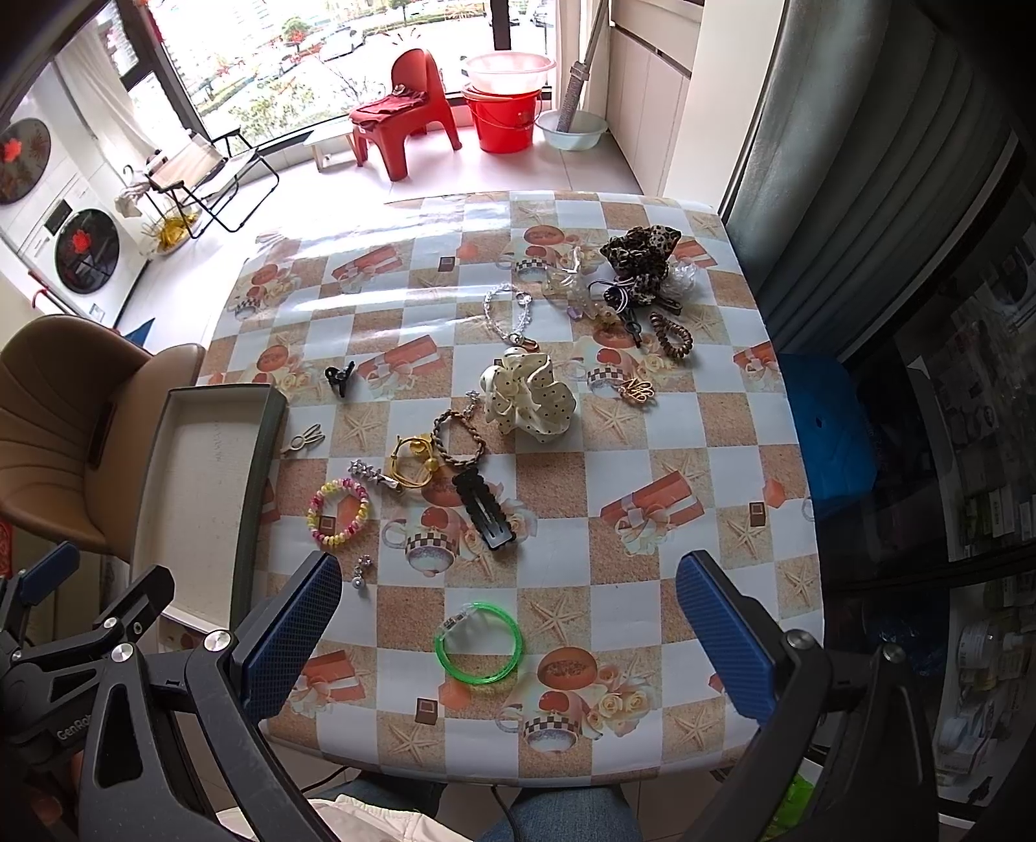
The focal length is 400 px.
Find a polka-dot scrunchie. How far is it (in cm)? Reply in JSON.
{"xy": [528, 396], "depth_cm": 36.8}
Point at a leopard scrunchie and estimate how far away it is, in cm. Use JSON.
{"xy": [641, 260], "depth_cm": 41.5}
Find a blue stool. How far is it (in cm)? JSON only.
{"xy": [836, 434], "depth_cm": 50.4}
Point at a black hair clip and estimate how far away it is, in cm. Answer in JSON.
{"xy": [486, 509], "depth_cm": 36.3}
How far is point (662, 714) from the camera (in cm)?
28.2
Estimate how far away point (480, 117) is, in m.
1.273
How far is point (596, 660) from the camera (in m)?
0.312
